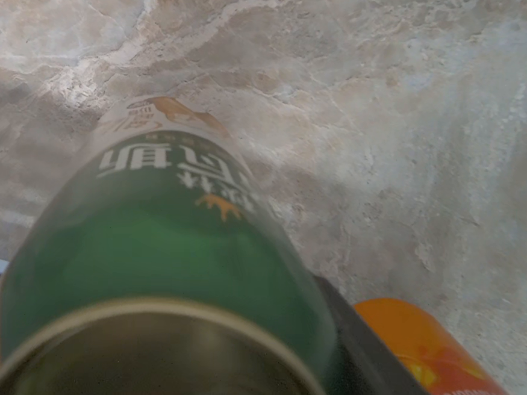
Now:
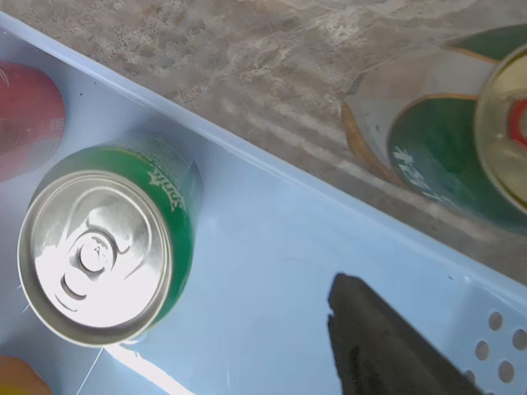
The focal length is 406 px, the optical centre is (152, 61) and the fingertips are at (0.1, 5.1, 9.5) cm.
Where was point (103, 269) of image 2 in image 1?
out of view
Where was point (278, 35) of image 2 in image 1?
[7, 110]
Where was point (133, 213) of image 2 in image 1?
out of view
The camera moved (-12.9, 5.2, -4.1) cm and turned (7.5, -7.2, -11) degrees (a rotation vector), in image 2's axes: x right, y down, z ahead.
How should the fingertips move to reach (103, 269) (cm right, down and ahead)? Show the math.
Same point in image 1: out of view, so can't triangulate
Estimated depth ≈ 14.0 cm
Right of the camera ≈ -1.7 cm
Down from the camera ≈ 6.6 cm
Offset = (right, down, depth) − fingertips = (-1.7, 6.6, 14.0) − (0.1, 5.1, 9.5) = (-1.8, 1.5, 4.5) cm
Is that point where the fingertips would close? no
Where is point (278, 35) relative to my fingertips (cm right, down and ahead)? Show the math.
Same point in image 1: (7, 110)
Lens distortion: small
Without the rotation = (7, 110) rotated by (-7.5, 7.2, 11) degrees = (48, 138)
Shift in x = 48 − 278 = -230 px
Pixels from centre = 48 − 152 = -104 px
Depth = (focal length × move right − pixels from centre × move ahead) / shift = (406 × (-12.9) − (-104) × (-4.1)) / (-230) = (-5237.4 − 426.4) / (-230) = -5663.8 / (-230) = 24.6 cm
Right of the camera = (x − centre x) × depth / focal length = (278 − 152) × 24.6 / 406 = 7.6 cm
Down from the camera = (y − centre y) × depth / focal length = (35 − 61) × 24.6 / 406 = -1.6 cm
Offset = (right, down, depth) − fingertips = (7.6, -1.6, 24.6) − (0.1, 5.1, 9.5) = (7.5, -6.7, 15.1) cm
Is that point where the fingertips would close? no
